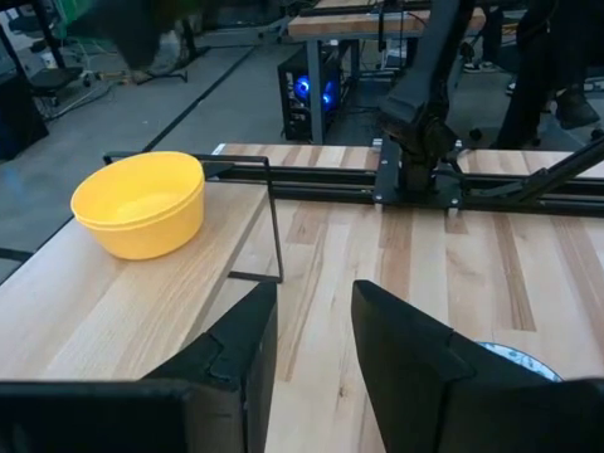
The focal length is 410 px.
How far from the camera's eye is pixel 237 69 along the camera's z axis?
13.551 feet

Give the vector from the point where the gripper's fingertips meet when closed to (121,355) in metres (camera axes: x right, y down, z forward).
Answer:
(-0.131, 0.070, 0.167)

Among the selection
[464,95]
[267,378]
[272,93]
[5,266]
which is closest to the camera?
[267,378]

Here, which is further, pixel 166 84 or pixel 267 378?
pixel 166 84

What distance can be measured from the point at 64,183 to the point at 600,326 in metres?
2.830

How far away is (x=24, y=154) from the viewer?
2.955 m

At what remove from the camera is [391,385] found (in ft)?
0.263

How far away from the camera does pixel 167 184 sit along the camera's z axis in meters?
0.386

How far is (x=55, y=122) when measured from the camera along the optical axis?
342.2cm

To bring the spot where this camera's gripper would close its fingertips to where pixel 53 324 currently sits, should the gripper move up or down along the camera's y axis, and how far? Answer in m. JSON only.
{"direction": "down", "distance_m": 0.056}

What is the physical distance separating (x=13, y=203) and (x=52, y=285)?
8.487 ft

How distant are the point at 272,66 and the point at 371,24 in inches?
99.91

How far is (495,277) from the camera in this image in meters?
0.504

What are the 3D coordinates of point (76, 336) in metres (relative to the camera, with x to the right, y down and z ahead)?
(-0.169, 0.082, 0.294)

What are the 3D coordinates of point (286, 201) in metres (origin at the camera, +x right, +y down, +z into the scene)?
(-0.027, -0.040, 0.676)

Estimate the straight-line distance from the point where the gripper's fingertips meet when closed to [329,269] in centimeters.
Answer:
43.4

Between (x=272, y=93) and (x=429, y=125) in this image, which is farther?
(x=272, y=93)

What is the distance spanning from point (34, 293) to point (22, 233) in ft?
7.326

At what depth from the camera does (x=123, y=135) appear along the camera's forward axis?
121.07 inches

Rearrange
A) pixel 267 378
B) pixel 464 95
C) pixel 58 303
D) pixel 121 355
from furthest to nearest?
pixel 464 95 → pixel 58 303 → pixel 121 355 → pixel 267 378

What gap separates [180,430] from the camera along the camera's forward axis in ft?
0.116

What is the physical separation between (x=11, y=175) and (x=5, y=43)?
136.3cm

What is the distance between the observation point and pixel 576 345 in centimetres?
42.2

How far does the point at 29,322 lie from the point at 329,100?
2.457 m

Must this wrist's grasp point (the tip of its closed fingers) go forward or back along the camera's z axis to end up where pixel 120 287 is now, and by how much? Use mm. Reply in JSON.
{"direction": "forward", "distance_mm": 221}

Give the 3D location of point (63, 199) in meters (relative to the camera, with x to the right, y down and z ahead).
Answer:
(-1.447, -0.165, 2.389)

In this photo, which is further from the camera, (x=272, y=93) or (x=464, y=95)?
(x=272, y=93)
